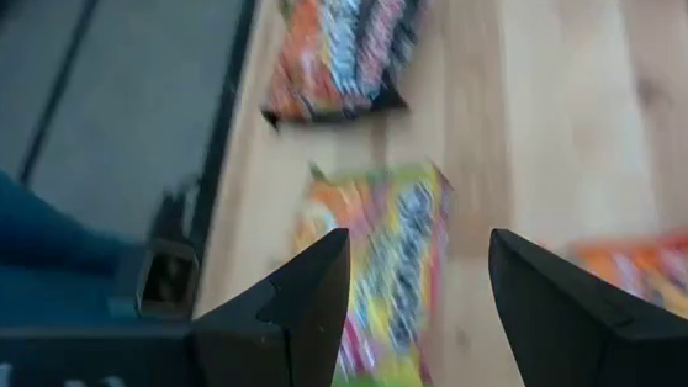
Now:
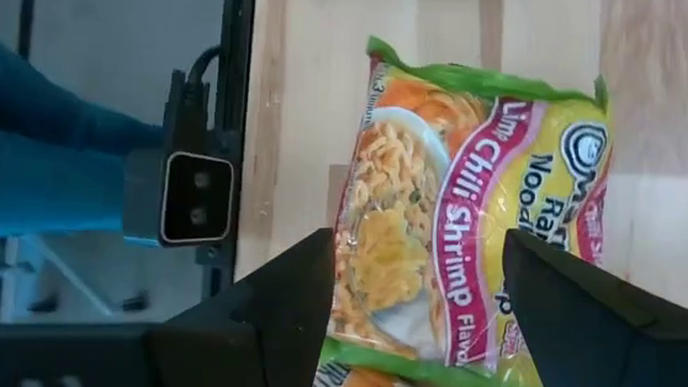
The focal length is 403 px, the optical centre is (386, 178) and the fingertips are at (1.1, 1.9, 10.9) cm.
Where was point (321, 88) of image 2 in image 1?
[267, 203]
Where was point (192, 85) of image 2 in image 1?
[175, 200]
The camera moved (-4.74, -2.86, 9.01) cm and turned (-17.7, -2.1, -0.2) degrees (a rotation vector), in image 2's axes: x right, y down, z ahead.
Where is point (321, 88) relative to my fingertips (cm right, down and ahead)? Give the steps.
Match in image 1: (267, 203)
Lens distortion: small
With the camera's turn undone = (267, 203) rotated by (17.7, 2.1, 0.2) degrees = (280, 76)
Parallax in x = 280 - 321 = -41 px
Pixels from centre = 280 - 386 = -106 px
Depth = (focal length * move right - pixels from centre * move ahead) / parallax = (403 * (-4.74) - (-106) * 9.01) / (-41) = (-1910.22 - (-955.06)) / (-41) = -955.16 / (-41) = 23.3 cm
Right of the camera = (x - centre x) * depth / focal length = (321 - 386) * 23.3 / 403 = -3.8 cm
Down from the camera = (y - centre y) * depth / focal length = (88 - 178) * 23.3 / 403 = -5.2 cm
Offset = (right, down, depth) - fingertips = (-3.8, -5.2, 23.3) - (1.1, 1.9, 10.9) = (-4.9, -7.1, 12.4) cm
Would closing now pinch that exact spot? no
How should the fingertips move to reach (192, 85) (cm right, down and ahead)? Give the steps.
Match in image 1: (175, 200)
Lens distortion: small, but the point shifts too little to triangulate reliably
Depth by eye ≈ 21.5 cm
Right of the camera ≈ -10.5 cm
Down from the camera ≈ -5.0 cm
Offset = (right, down, depth) - fingertips = (-10.5, -5.0, 21.5) - (1.1, 1.9, 10.9) = (-11.6, -6.9, 10.6) cm
Would closing now pinch that exact spot? no
